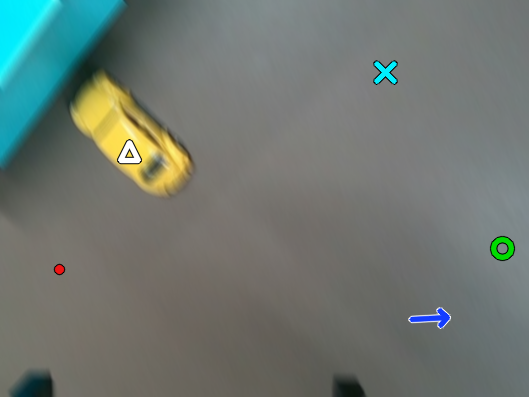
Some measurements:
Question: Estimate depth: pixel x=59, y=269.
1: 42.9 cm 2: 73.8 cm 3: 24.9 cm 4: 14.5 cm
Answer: 1

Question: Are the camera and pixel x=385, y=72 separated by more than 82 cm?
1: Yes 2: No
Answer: 2

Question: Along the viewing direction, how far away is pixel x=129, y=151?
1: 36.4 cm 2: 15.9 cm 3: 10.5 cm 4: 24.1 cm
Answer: 1

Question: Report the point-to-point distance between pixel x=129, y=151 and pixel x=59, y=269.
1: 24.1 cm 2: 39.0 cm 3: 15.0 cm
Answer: 3

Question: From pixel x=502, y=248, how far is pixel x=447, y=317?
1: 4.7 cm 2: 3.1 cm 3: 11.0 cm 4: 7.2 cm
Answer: 4

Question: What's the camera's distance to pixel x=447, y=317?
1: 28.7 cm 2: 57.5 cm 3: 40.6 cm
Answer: 3

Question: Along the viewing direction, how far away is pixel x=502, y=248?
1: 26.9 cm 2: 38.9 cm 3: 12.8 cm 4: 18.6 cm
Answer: 2

